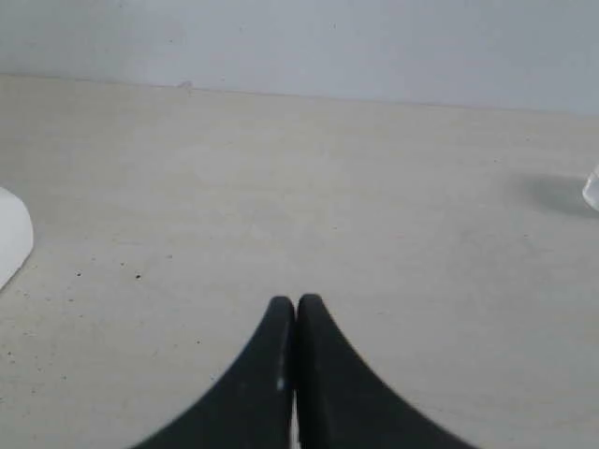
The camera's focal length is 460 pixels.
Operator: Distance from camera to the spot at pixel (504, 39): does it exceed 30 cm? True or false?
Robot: True.
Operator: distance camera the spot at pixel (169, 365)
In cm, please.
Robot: About 30.1 cm from the camera.
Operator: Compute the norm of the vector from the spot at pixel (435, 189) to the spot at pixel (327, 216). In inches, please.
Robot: Close to 5.1 in.
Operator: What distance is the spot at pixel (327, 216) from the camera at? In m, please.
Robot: Approximately 0.442 m.
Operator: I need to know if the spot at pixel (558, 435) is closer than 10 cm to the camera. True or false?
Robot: False.
